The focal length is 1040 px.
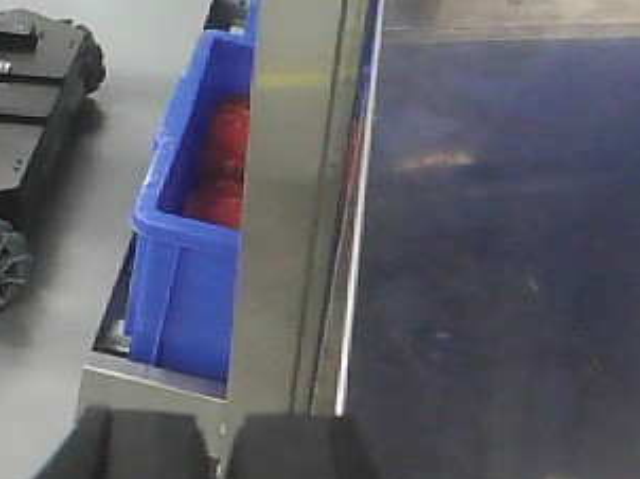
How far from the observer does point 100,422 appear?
4.10 inches

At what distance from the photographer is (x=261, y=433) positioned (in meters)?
0.101

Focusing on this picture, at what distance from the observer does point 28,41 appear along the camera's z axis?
195.6cm

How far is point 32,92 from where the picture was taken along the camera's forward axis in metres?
1.862

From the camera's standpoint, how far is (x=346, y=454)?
0.327 ft

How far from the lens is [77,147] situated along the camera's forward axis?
2165 millimetres

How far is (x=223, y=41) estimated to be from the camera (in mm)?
872

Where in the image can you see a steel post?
(312,96)
